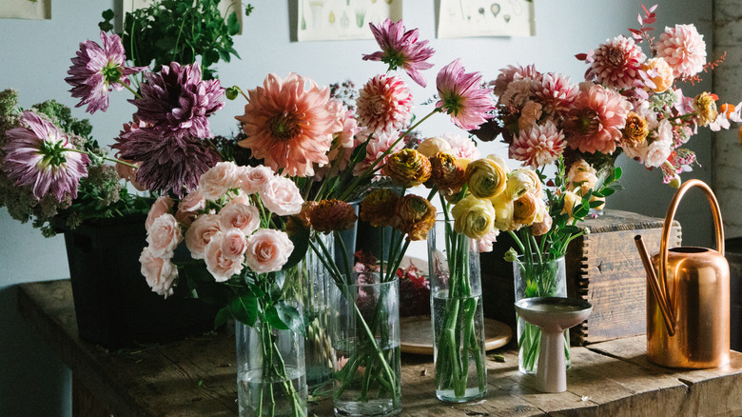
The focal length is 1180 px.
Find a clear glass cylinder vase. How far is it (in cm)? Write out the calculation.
Location: (457, 315)
Opposite edges: (449, 222), (462, 401)
Size in pixels = √((462 - 449)² + (401 - 222)²) = 179 px
Physical size ≈ 25.2 cm
Depth = focal length × physical size / size in pixels = 1180 × 25.2 / 179 = 166.1 cm
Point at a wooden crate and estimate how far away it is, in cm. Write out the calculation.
Location: (590, 276)
Opposite edges: (483, 297), (679, 242)
Size in pixels = √((679 - 483)² + (297 - 242)²) = 204 px
Physical size ≈ 34.1 cm
Depth = focal length × physical size / size in pixels = 1180 × 34.1 / 204 = 197.2 cm
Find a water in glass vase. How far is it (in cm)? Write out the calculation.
Location: (463, 349)
Opposite edges: (456, 298), (462, 402)
Size in pixels = √((462 - 456)² + (402 - 298)²) = 104 px
Physical size ≈ 14.7 cm
Depth = focal length × physical size / size in pixels = 1180 × 14.7 / 104 = 166.8 cm
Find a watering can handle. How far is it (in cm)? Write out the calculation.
Location: (673, 215)
Opposite edges: (659, 281), (709, 187)
Size in pixels = √((709 - 659)² + (281 - 187)²) = 106 px
Physical size ≈ 16.2 cm
Depth = focal length × physical size / size in pixels = 1180 × 16.2 / 106 = 180.3 cm
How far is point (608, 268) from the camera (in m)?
1.948
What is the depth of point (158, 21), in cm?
194.4
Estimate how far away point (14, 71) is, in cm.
239.0
